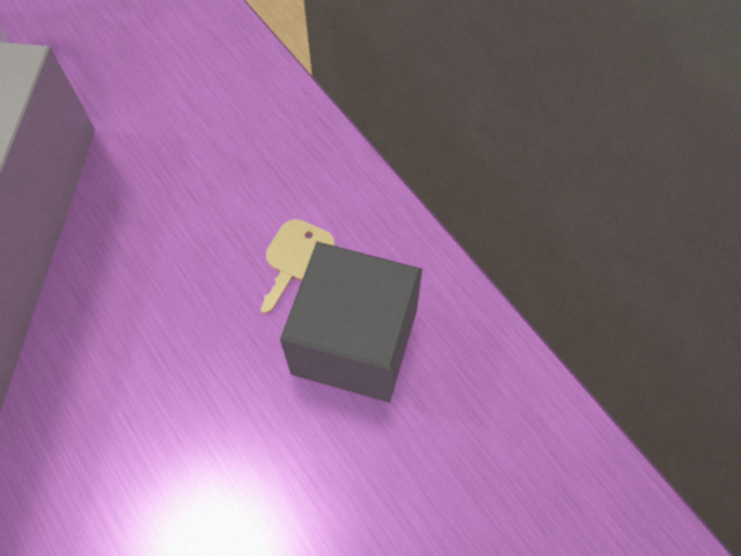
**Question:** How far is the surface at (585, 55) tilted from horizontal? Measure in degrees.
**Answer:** 90

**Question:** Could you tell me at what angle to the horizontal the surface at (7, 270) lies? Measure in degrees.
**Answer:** 90

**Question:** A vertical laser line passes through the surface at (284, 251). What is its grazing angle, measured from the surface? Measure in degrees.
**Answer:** 90

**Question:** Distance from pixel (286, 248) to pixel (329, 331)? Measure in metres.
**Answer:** 0.07

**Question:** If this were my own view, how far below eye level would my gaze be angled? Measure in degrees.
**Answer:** 64

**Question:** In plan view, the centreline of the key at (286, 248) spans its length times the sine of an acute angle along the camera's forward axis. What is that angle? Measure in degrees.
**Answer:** 64

